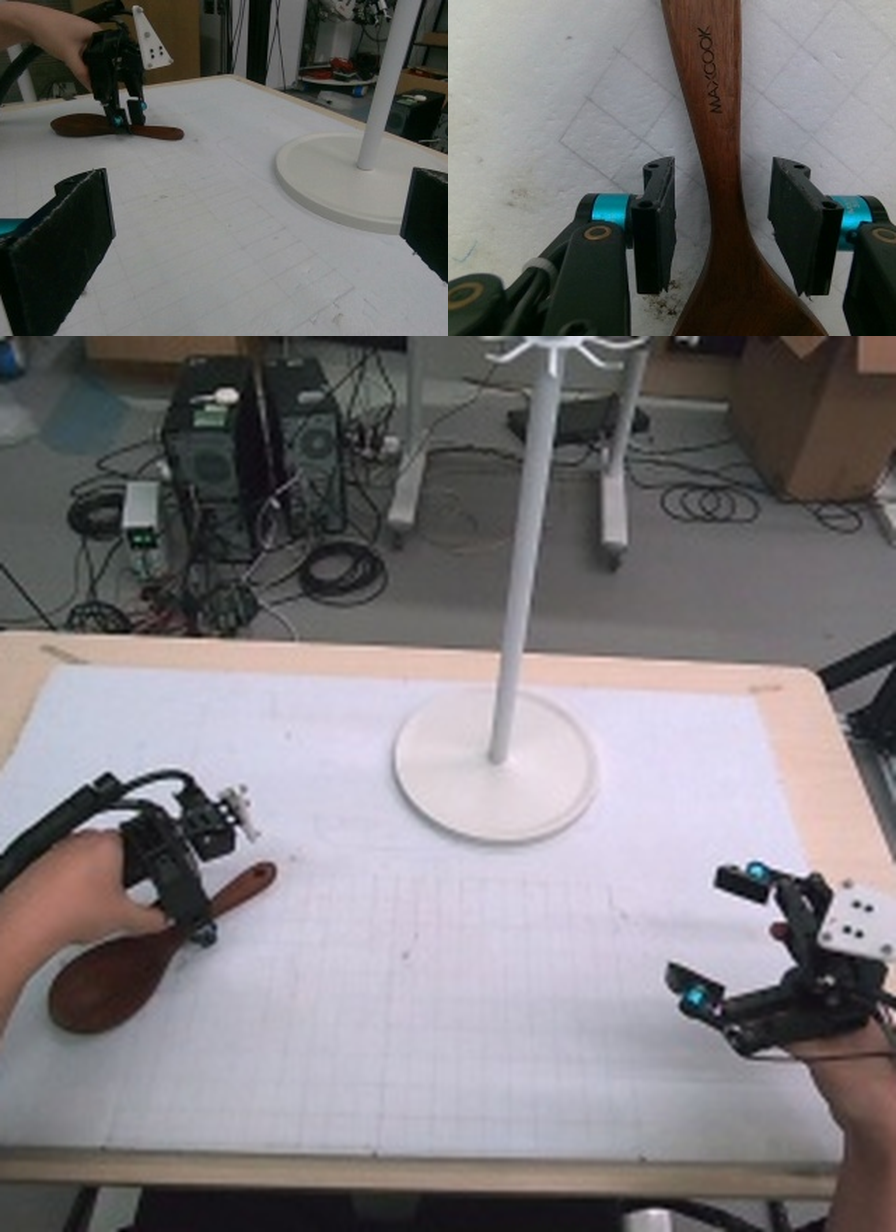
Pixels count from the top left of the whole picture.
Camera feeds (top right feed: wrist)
The vector from the point at [673, 129] to the handle at [713, 90] has a length of 1.3 in.
The camera sees the point at [781, 77] at a depth of 4.0 in.
Of the point at [522, 259] and the point at [664, 234], the one with the larger depth is the point at [522, 259].
